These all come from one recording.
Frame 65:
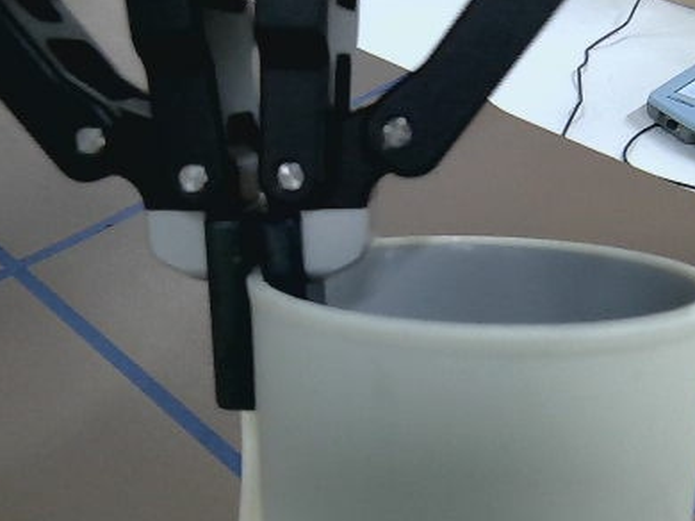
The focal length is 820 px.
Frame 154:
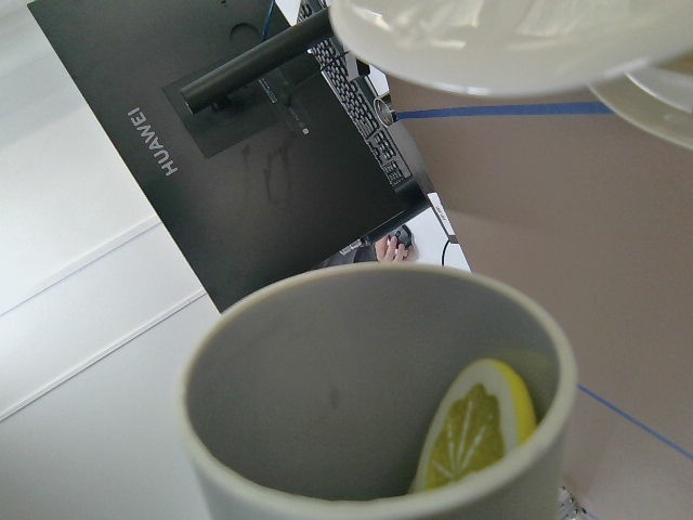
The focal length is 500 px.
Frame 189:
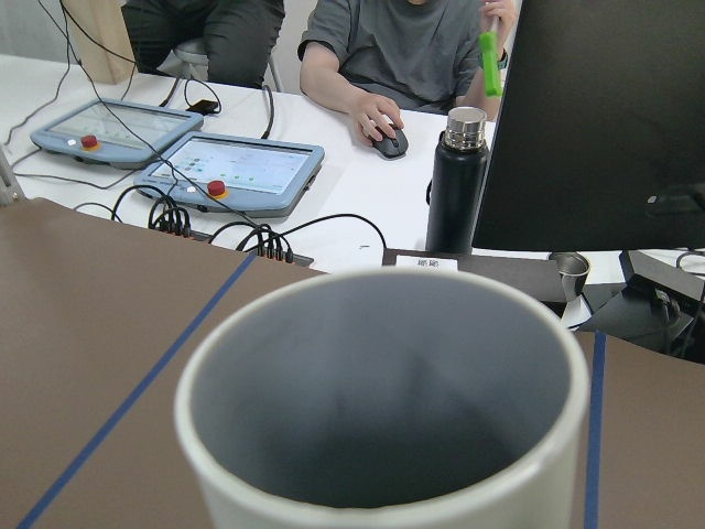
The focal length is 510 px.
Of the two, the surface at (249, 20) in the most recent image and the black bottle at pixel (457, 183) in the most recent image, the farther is the surface at (249, 20) in the most recent image.
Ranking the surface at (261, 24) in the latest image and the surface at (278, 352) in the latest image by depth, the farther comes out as the surface at (261, 24) in the latest image.
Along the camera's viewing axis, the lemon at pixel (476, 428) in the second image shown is 12 centimetres out.
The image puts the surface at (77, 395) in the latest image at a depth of 48 centimetres.
